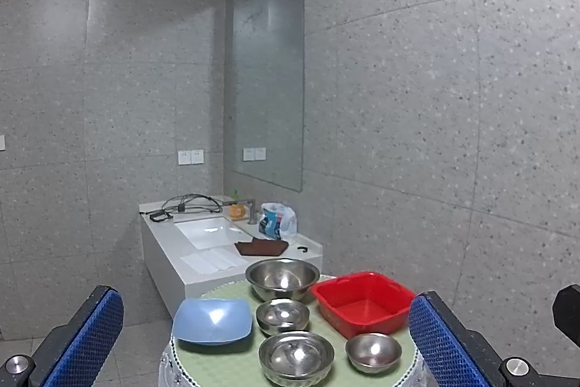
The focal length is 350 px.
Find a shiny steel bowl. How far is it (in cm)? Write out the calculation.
Position in the image: (274, 276)
Edges: (247, 279), (318, 279)
Apparent size = 318 - 247 = 71 px
Real size ≈ 23.2 cm
Distance = focal length × real size / apparent size = 350 × 23.2 / 71 = 114.4 cm
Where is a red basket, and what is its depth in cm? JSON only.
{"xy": [357, 304], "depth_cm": 107.0}
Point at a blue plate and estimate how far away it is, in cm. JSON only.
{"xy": [206, 322], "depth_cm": 84.6}
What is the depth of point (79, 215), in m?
2.050
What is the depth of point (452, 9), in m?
0.826
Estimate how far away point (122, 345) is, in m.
1.882
